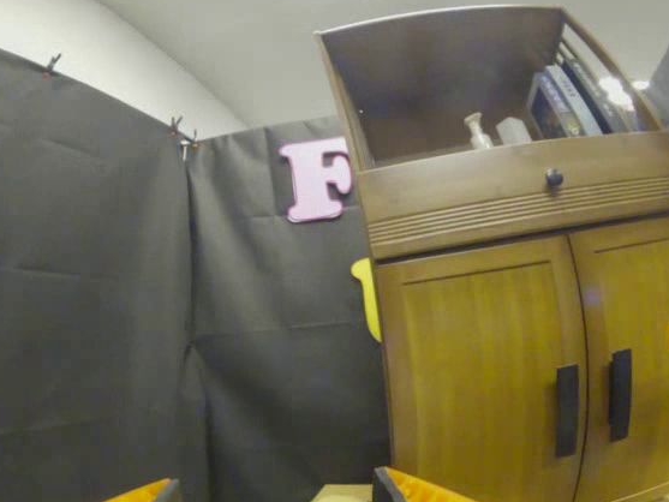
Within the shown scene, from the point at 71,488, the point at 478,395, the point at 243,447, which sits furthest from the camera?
the point at 243,447

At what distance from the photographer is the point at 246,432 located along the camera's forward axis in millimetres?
988

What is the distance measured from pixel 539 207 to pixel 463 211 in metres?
0.107

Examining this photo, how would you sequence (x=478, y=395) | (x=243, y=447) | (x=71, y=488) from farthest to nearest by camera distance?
(x=243, y=447) → (x=71, y=488) → (x=478, y=395)

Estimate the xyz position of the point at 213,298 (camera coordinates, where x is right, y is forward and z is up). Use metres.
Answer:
(-0.360, 1.096, -0.159)

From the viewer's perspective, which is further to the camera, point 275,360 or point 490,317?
point 275,360

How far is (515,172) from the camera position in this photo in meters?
0.477

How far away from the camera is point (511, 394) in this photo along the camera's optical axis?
0.415 metres

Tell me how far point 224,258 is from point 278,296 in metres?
0.216

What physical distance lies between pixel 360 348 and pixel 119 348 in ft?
2.314

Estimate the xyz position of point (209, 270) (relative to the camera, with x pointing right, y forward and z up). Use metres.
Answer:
(-0.377, 1.118, -0.065)

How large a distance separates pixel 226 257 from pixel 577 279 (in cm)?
94.8

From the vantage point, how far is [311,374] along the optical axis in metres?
1.010

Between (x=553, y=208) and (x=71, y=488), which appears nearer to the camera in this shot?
(x=553, y=208)

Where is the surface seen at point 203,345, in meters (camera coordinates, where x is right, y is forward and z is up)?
(-0.387, 1.065, -0.318)

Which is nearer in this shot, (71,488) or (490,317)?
(490,317)

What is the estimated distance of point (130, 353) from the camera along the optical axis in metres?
0.989

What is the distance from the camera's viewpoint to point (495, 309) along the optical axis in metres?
0.446

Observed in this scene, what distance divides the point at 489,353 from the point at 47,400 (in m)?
0.992

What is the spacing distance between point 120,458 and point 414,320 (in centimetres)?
94.2

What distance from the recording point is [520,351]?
424 millimetres

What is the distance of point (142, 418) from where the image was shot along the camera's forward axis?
914mm

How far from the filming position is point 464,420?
42.4 cm
